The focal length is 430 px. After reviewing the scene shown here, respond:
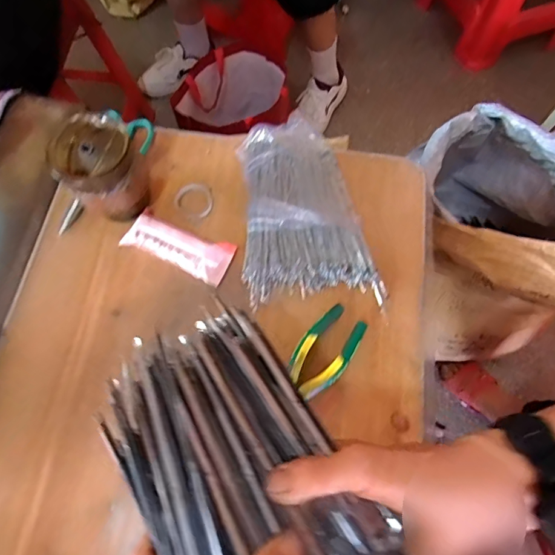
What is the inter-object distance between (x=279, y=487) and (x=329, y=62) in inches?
47.72

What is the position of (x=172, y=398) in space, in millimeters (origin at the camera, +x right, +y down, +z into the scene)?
(-64, 74, 270)

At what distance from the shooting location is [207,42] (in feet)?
4.33

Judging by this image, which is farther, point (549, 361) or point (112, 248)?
point (549, 361)

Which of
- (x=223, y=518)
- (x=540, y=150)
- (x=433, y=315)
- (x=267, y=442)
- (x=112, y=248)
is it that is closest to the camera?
(x=223, y=518)

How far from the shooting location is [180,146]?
583 millimetres

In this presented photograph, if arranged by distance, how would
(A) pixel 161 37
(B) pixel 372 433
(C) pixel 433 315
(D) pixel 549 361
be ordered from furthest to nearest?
1. (A) pixel 161 37
2. (D) pixel 549 361
3. (C) pixel 433 315
4. (B) pixel 372 433

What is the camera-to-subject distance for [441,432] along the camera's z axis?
3.329 ft

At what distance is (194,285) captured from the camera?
1.663 ft

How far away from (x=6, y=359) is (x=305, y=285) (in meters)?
0.34

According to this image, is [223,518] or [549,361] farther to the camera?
[549,361]

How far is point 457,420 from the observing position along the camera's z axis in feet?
3.34

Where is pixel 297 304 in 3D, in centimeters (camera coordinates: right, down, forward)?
(2.4, 3.1, 49.8)

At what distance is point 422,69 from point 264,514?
1.49m

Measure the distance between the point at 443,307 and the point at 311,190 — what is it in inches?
18.27

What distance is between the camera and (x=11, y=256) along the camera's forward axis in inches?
20.55

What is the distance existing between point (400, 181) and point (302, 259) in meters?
0.18

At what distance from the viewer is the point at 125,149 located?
452 mm

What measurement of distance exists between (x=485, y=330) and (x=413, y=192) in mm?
485

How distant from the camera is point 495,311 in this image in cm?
82.4

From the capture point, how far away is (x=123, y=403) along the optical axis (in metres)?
0.27

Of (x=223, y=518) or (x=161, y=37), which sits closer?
(x=223, y=518)

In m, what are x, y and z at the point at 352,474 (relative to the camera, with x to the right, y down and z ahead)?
(0.045, 0.116, 0.254)
